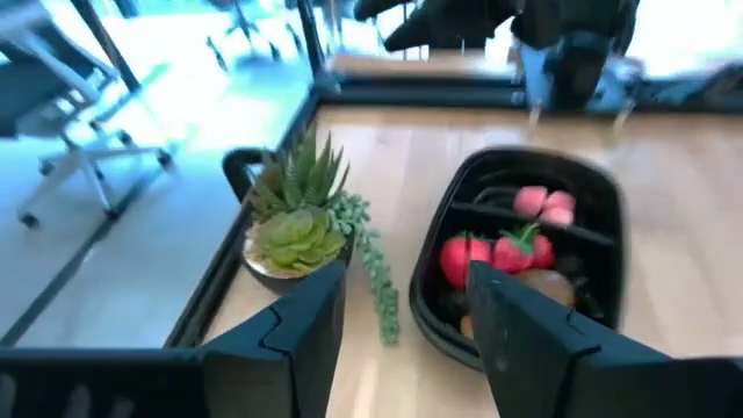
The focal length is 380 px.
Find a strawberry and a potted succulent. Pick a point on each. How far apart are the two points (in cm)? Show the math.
Strawberry: pixel (462, 250), depth ≈ 32.1 cm
Potted succulent: pixel (308, 230), depth ≈ 30.5 cm
Offset in the image plane ≈ 13.0 cm
Depth offset = 32.1 - 30.5 = 1.6 cm
Straight-line distance = √(offset in the image plane² + depth offset²) = √(13.0² + 1.6²) = 13.1 cm
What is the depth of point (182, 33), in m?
2.904
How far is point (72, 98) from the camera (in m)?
1.463
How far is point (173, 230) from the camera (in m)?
1.532
